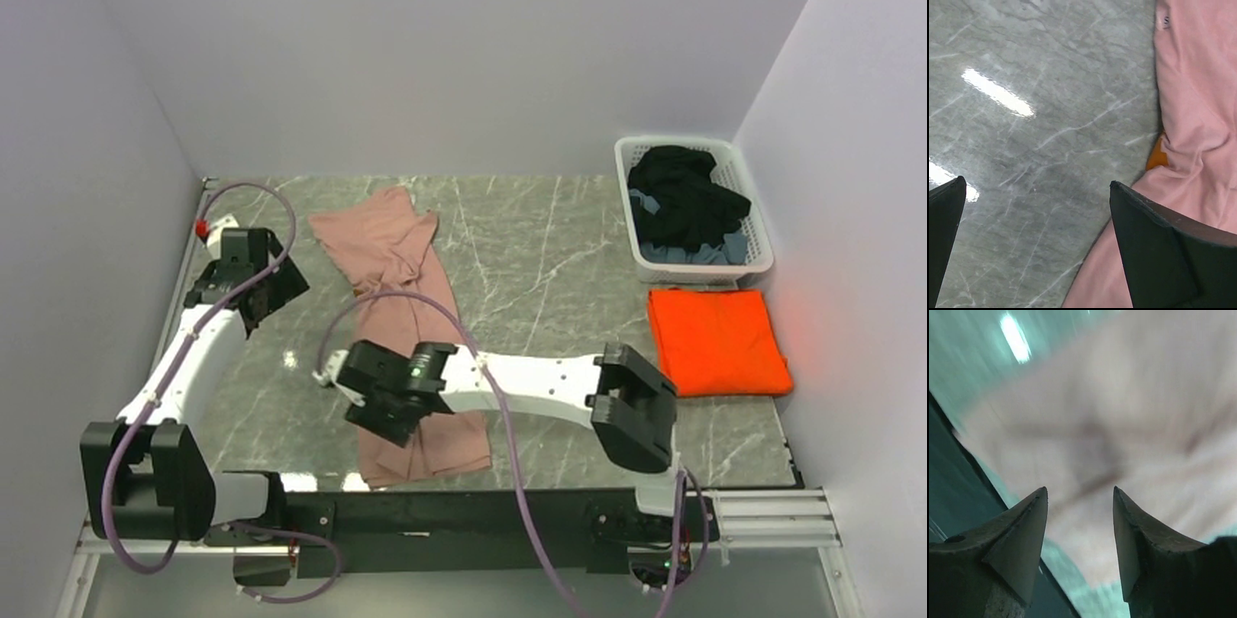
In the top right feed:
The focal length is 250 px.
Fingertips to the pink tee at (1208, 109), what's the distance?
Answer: approx. 235 mm
